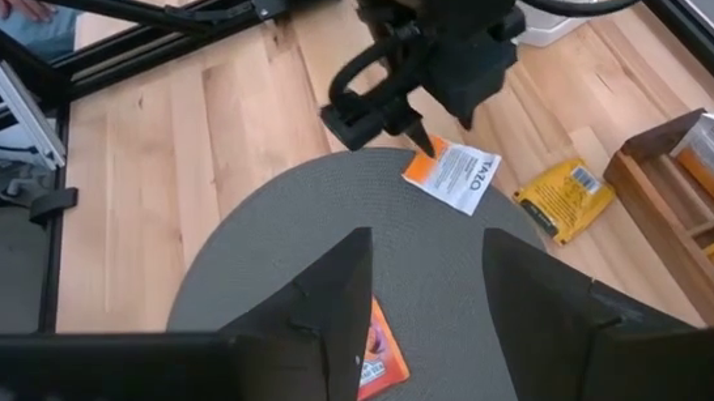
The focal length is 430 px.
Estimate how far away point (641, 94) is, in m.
0.425
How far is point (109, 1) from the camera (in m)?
0.499
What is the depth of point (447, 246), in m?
0.394
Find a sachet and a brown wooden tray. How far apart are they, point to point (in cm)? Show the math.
Sachet: pixel (459, 176), depth ≈ 41.7 cm
Brown wooden tray: pixel (657, 160), depth ≈ 38.2 cm
Offset in the image plane ≈ 17.5 cm
Depth offset = 41.7 - 38.2 = 3.5 cm
Total distance = sqrt(offset in the image plane^2 + depth offset^2) = sqrt(17.5^2 + 3.5^2) = 17.8 cm
